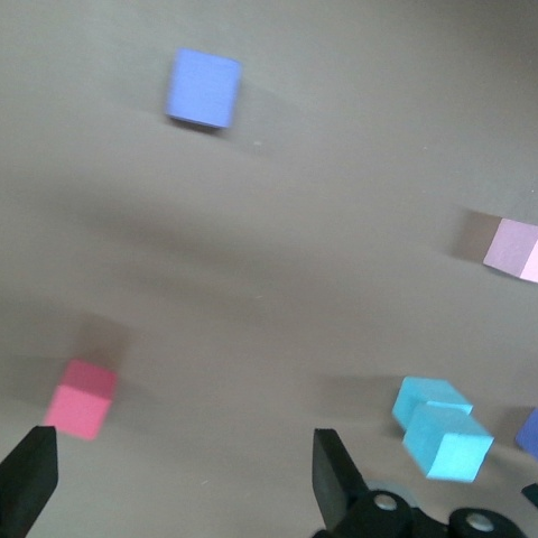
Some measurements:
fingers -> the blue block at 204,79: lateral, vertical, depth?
right 0.1 cm; up 21.8 cm; forward 24.9 cm
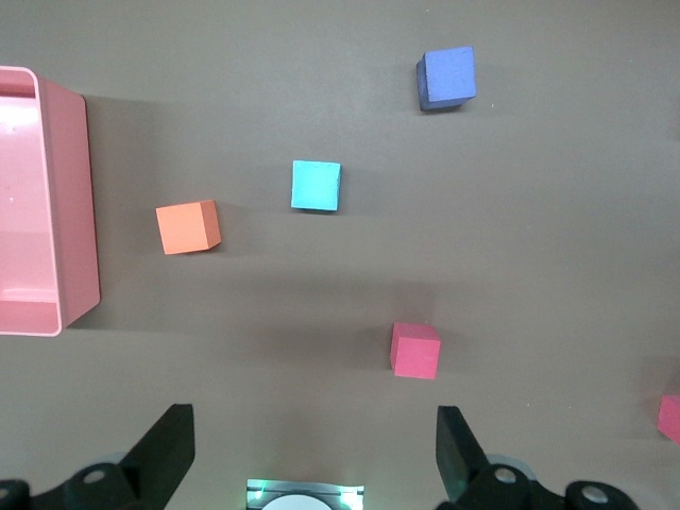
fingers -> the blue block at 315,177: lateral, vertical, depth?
left 2.6 cm; up 13.3 cm; forward 36.7 cm
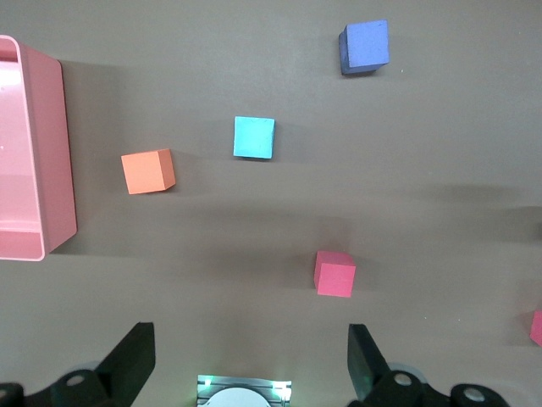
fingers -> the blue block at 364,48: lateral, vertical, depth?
right 14.1 cm; up 26.3 cm; forward 33.2 cm
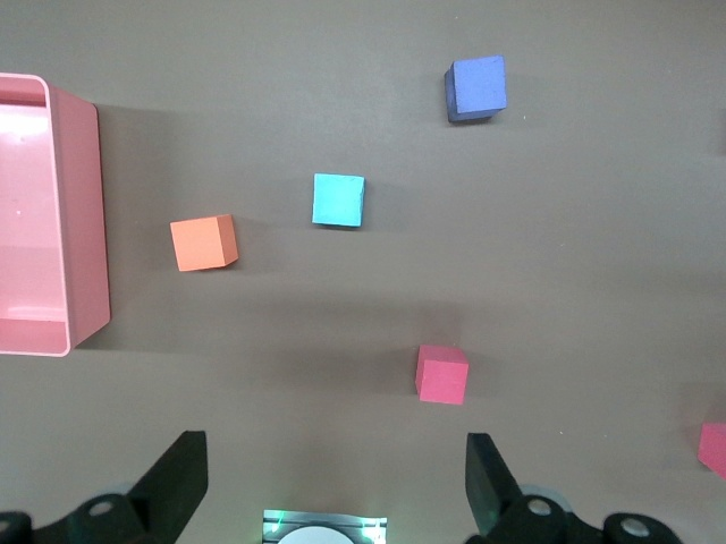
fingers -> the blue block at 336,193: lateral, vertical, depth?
left 2.7 cm; up 13.0 cm; forward 37.7 cm
